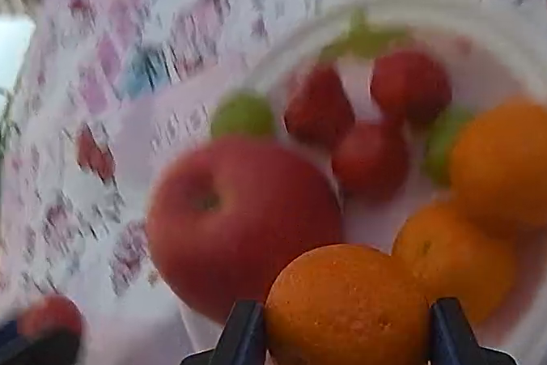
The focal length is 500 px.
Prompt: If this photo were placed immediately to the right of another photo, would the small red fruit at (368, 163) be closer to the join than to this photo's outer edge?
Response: no

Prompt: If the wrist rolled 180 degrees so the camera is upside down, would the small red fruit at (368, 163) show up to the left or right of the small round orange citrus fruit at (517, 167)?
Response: right

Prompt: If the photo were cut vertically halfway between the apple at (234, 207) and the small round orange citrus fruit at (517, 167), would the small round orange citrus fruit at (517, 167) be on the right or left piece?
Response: right

